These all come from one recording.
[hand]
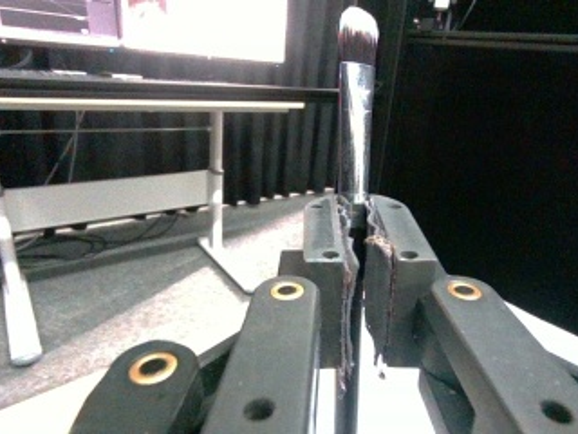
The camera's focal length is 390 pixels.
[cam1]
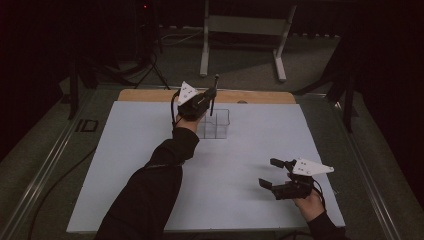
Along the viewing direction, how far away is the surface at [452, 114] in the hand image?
Approximately 1192 millimetres
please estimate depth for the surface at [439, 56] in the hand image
Approximately 1193 millimetres
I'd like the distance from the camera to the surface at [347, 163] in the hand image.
Approximately 96 millimetres
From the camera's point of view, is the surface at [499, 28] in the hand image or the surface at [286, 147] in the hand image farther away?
The surface at [286, 147] in the hand image
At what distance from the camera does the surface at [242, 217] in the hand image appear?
Approximately 2252 millimetres
